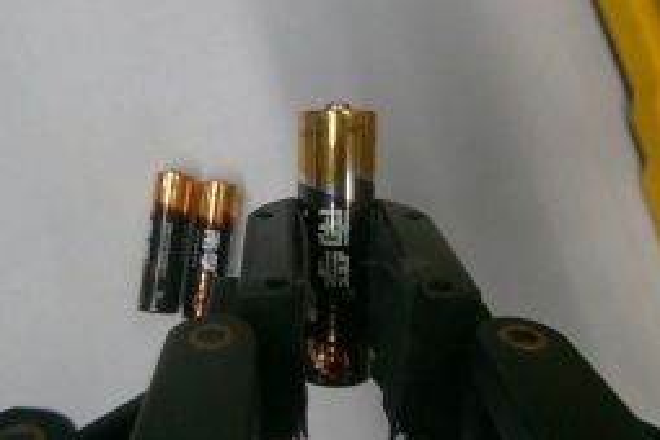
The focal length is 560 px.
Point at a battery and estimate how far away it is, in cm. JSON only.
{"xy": [172, 210], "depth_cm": 19.7}
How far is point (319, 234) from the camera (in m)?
0.088
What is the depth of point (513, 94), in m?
0.220
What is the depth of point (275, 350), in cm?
7.5
